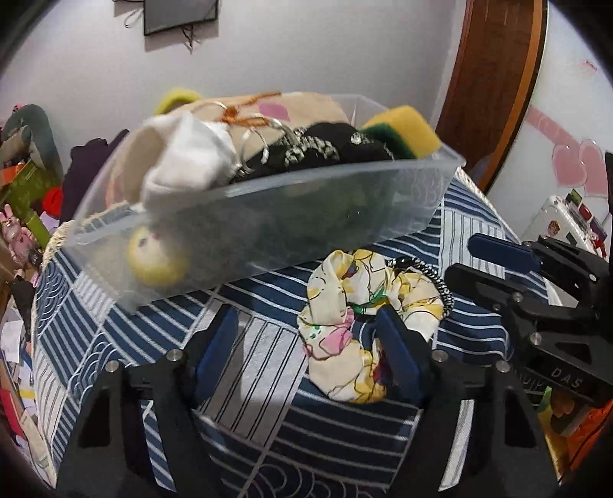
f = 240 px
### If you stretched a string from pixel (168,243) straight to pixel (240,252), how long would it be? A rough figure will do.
about 4cm

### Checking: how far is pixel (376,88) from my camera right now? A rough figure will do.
about 141cm

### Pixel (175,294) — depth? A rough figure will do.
about 14cm

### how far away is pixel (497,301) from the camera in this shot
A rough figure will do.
about 8cm

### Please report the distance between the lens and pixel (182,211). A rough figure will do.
about 9cm

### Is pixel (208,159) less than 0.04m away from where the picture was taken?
no

